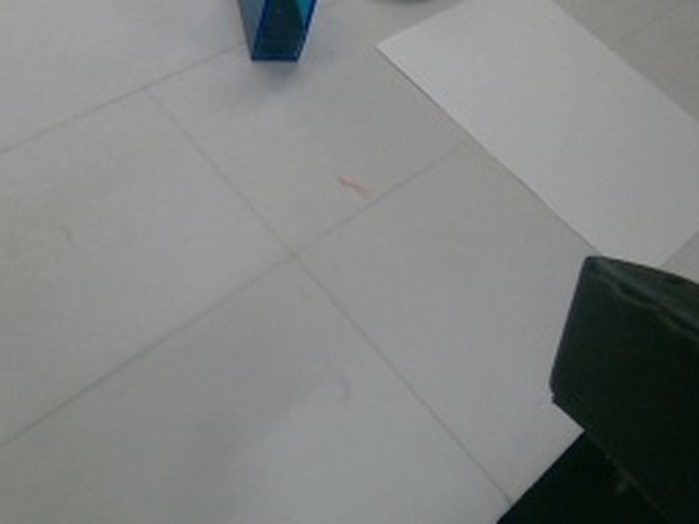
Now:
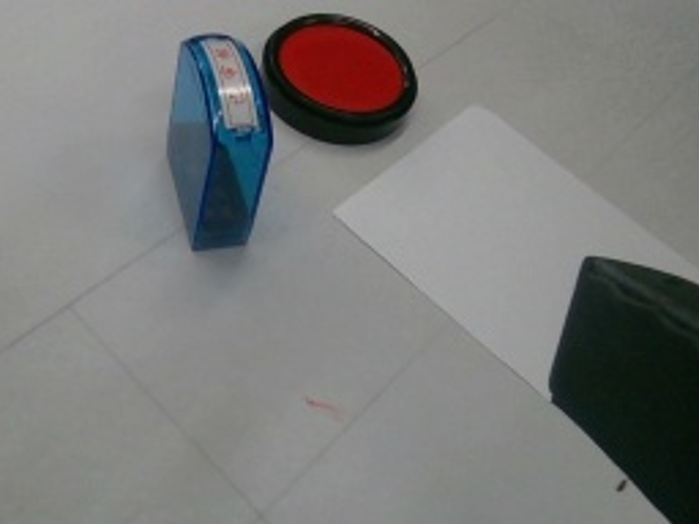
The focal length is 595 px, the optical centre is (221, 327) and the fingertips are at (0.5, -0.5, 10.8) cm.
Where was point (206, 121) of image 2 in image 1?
out of view
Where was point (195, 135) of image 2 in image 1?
out of view
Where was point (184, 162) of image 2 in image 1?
out of view
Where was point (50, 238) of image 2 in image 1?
[130, 36]
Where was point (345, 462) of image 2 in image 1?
[367, 228]
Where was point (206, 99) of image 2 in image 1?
out of view
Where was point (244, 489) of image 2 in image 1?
[281, 235]
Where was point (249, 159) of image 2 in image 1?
out of view
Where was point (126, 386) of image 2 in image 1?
[189, 150]
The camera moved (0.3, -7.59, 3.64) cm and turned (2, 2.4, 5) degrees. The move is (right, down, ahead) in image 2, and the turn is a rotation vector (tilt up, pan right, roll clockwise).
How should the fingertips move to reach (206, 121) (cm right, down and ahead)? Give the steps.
In image 1: out of view, so can't triangulate
Depth by eye ≈ 18.4 cm
Right of the camera = (x - centre x) · depth / focal length = (206 - 221) · 18.4 / 595 = -0.5 cm
Down from the camera = (y - centre y) · depth / focal length = (121 - 327) · 18.4 / 595 = -6.4 cm
From the fingertips = (right, down, depth) - fingertips = (-0.5, -6.4, 18.4) - (0.5, -0.5, 10.8) = (-1.0, -5.9, 7.6) cm
Between the fingers? no
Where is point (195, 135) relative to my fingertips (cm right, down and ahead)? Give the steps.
In image 1: out of view, so can't triangulate
Depth by eye ≈ 19.5 cm
Right of the camera = (x - centre x) · depth / focal length = (195 - 221) · 19.5 / 595 = -0.9 cm
Down from the camera = (y - centre y) · depth / focal length = (135 - 327) · 19.5 / 595 = -6.3 cm
From the fingertips = (right, down, depth) - fingertips = (-0.9, -6.3, 19.5) - (0.5, -0.5, 10.8) = (-1.4, -5.8, 8.7) cm
Between the fingers? no
